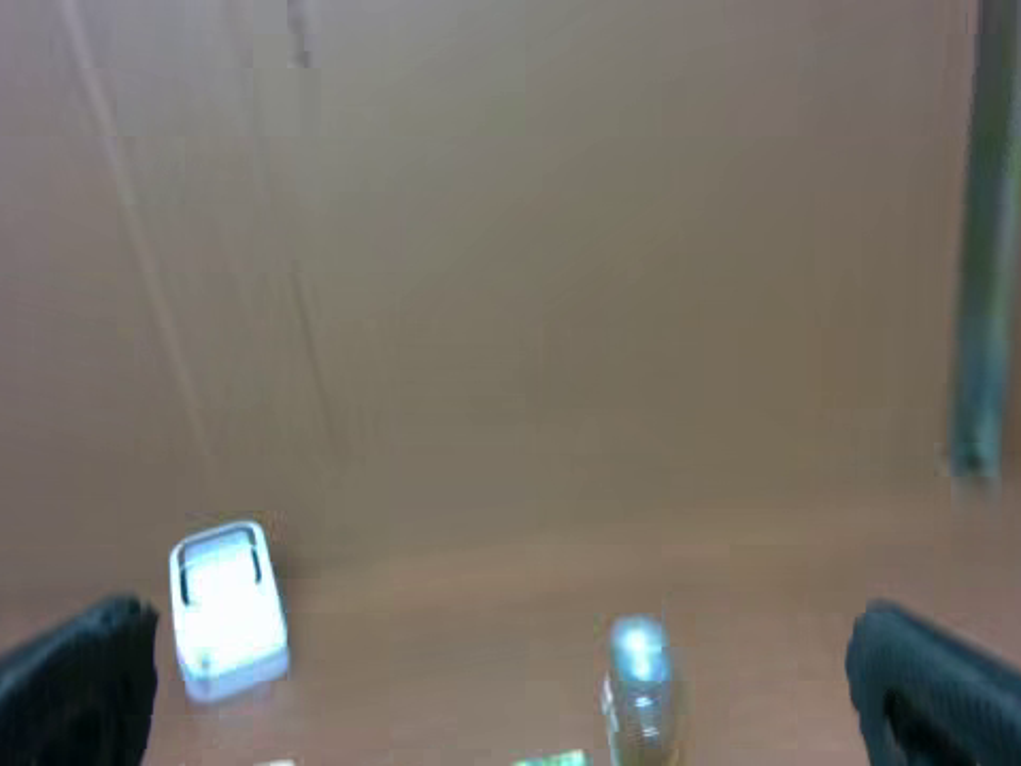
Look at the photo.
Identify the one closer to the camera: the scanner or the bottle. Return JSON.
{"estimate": "bottle"}
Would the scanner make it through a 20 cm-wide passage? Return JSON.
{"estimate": true}
